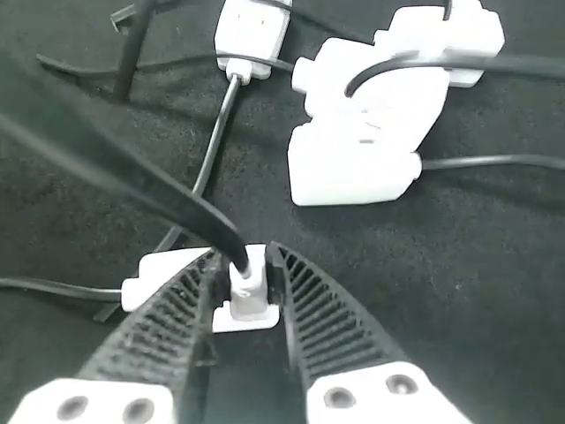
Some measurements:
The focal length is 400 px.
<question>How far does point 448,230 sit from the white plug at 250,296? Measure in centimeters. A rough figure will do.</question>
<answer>10 centimeters</answer>
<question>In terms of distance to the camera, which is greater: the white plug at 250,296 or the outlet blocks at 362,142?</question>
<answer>The outlet blocks</answer>
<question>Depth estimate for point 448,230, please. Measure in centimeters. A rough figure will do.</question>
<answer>17 centimeters</answer>
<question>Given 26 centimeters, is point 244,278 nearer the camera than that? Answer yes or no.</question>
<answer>Yes</answer>
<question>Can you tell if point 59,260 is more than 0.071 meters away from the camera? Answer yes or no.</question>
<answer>Yes</answer>
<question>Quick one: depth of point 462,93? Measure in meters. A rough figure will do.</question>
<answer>0.20 meters</answer>
